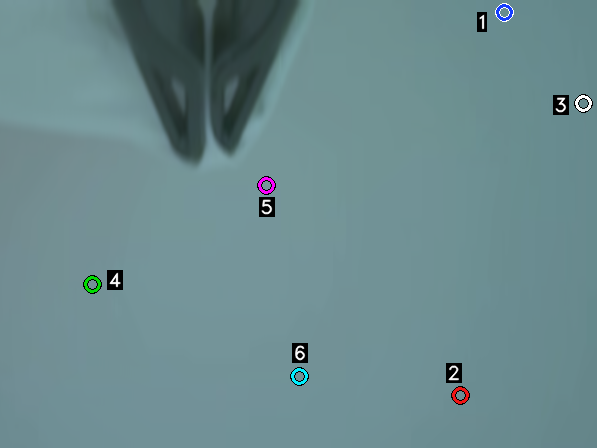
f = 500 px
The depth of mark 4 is 12.8 inches.
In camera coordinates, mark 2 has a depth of 11.9 inches.
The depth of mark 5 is 12.4 inches.
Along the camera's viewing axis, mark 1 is 10.0 inches out.
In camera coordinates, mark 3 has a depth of 10.8 inches.
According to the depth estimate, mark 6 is 12.1 inches from the camera.
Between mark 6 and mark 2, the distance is 3.5 inches.
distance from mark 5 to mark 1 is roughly 6.3 inches
